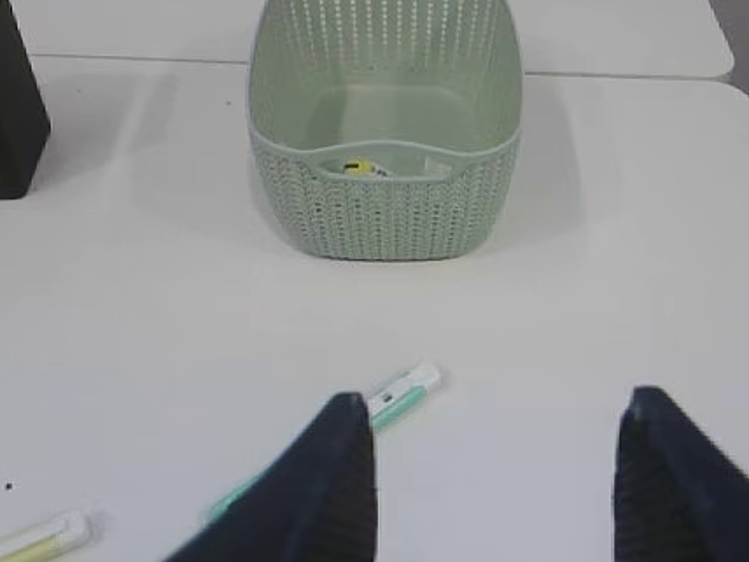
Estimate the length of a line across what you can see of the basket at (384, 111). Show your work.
Physical size ≈ 15.6 cm
Opposite edges: (247, 105), (522, 105)
Size in pixels = 522 − 247 = 275 px
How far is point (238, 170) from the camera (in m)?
0.556
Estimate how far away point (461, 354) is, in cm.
46.2
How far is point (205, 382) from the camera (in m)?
0.437
